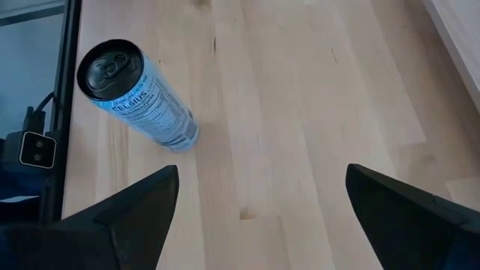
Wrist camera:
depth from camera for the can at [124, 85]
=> 180 millimeters
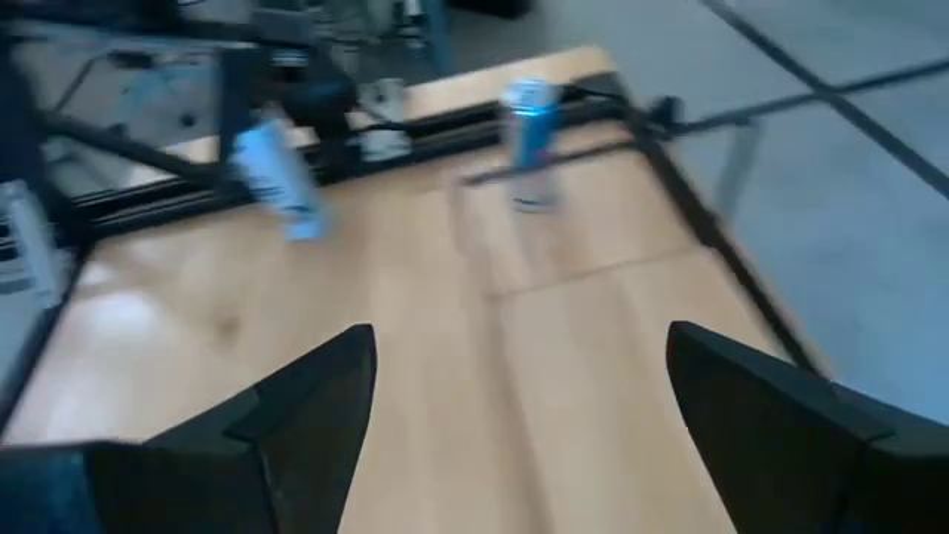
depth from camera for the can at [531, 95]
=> 454 millimeters
